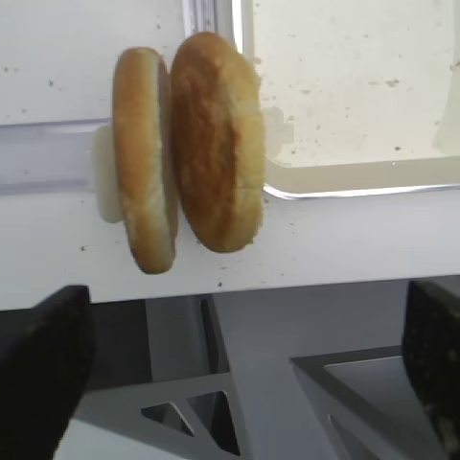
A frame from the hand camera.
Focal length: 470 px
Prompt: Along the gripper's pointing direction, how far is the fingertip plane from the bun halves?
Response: 9.1 centimetres

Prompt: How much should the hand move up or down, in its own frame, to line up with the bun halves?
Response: 1.9 centimetres up

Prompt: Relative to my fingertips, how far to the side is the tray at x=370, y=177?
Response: 6.3 centimetres right

